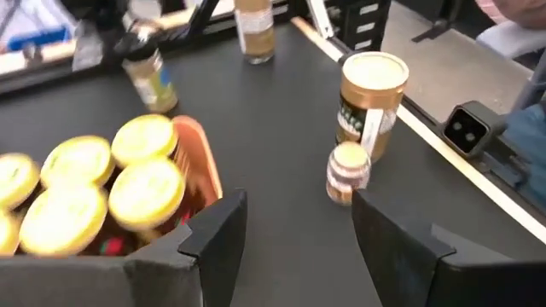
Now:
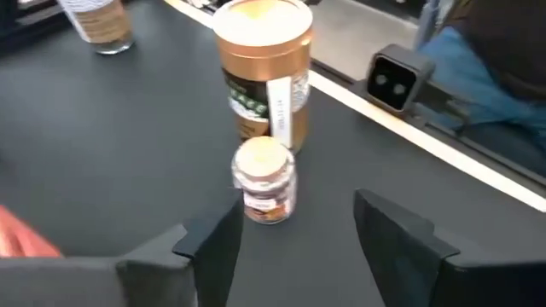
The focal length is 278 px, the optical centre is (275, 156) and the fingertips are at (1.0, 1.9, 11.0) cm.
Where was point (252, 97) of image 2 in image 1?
[354, 116]
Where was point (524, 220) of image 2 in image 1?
out of view
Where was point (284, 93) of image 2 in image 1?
[377, 119]
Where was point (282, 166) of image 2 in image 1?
[362, 165]
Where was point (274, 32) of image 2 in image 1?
[380, 81]
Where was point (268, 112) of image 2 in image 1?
[362, 129]
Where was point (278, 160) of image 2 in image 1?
[360, 160]
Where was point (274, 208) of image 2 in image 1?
[348, 193]
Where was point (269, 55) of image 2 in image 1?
[372, 94]
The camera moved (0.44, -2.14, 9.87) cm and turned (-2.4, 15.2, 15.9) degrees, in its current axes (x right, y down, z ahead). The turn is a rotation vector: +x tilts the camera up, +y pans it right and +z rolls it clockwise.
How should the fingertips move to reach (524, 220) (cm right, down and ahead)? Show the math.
Same point in image 1: out of view, so can't triangulate
Depth ≈ 19.5 cm
Right of the camera ≈ 17.7 cm
Down from the camera ≈ 4.6 cm
Offset = (right, down, depth) − fingertips = (17.7, 4.6, 19.5) − (1.0, 1.9, 11.0) = (16.7, 2.7, 8.5) cm
Is that point where the fingertips would close? no
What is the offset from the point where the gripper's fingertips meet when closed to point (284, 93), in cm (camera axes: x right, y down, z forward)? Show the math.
Same point in image 1: (377, 119)
Lens distortion: small
With the camera's turn undone = (377, 119) rotated by (2.4, -15.2, -15.9) degrees = (286, 94)
Shift in x = 286 − 284 = 2 px, too small to triangulate
Depth ≈ 17.4 cm
Right of the camera = (x − centre x) × depth / focal length = (284 − 275) × 17.4 / 278 = 0.6 cm
Down from the camera = (y − centre y) × depth / focal length = (93 − 156) × 17.4 / 278 = -3.9 cm
Offset = (right, down, depth) − fingertips = (0.6, -3.9, 17.4) − (1.0, 1.9, 11.0) = (-0.4, -5.8, 6.4) cm
Is that point where the fingertips would close? no
